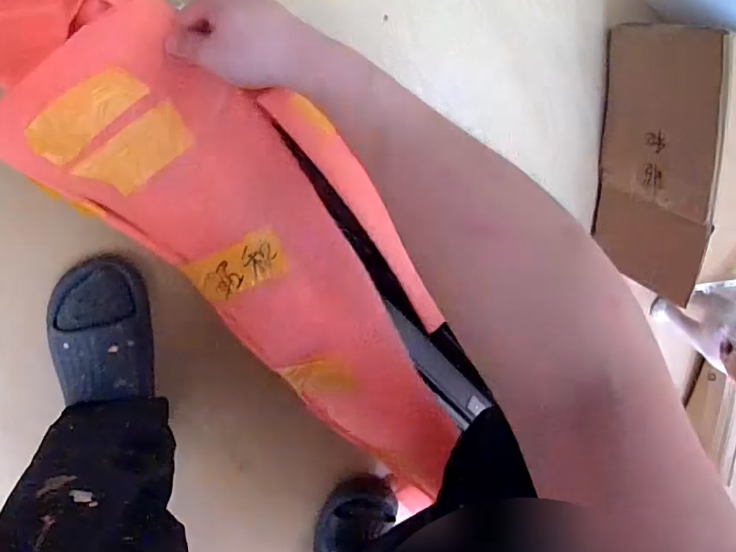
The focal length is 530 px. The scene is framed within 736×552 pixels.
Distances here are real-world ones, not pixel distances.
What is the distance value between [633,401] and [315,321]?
0.947 ft

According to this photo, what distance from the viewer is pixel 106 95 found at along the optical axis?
0.326m

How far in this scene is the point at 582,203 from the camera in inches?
25.12

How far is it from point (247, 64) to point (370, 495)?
1.839 ft

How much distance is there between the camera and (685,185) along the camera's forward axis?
0.502 m

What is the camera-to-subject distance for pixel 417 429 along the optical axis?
1.654ft

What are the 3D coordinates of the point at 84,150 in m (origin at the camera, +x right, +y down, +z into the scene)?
(-0.194, -0.094, 0.330)

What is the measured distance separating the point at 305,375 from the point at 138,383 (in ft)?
0.553

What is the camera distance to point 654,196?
547mm

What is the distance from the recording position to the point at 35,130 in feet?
0.998

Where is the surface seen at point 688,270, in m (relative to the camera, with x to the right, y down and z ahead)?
(0.362, -0.015, 0.515)

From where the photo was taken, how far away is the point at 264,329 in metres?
0.446

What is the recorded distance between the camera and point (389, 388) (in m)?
0.479

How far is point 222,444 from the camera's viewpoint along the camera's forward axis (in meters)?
0.589

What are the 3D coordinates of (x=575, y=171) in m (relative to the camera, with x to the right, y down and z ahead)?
(0.263, -0.131, 0.621)
